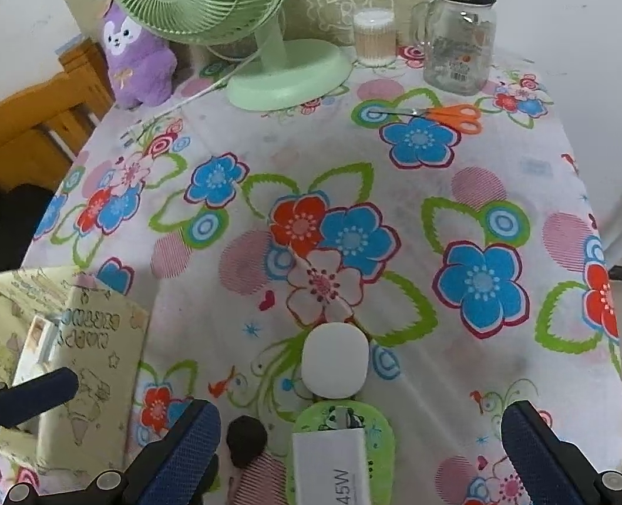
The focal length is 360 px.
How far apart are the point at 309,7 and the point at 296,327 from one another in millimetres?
470

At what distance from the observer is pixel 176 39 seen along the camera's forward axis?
1.138 ft

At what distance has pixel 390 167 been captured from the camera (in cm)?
34.6

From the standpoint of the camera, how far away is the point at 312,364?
0.24 meters

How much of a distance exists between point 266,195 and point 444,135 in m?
0.20

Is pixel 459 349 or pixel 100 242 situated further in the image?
pixel 100 242

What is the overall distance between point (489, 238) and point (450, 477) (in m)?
0.20

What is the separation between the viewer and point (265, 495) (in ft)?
0.71

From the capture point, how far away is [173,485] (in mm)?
75

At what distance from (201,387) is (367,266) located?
16.7 cm

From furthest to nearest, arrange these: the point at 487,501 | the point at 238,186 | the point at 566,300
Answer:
the point at 238,186 > the point at 566,300 > the point at 487,501

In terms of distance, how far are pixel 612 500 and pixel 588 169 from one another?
775 mm

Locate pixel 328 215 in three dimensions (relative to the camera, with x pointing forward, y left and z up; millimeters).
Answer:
(328, -16, 33)

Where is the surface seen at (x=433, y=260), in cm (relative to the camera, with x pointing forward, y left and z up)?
(28.4, -10.0, -0.5)

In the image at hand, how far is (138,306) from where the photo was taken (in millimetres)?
296

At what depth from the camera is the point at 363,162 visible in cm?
35.6

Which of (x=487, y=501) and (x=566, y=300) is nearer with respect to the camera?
(x=487, y=501)

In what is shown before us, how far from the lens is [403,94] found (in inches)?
16.05

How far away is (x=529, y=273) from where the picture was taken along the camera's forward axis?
26.1cm

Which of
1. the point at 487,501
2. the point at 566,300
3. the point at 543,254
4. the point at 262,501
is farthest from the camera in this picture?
the point at 543,254

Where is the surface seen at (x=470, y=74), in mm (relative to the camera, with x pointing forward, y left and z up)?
(358, -176, 216)

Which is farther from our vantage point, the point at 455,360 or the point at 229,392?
the point at 229,392

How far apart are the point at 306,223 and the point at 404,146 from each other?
13.4cm
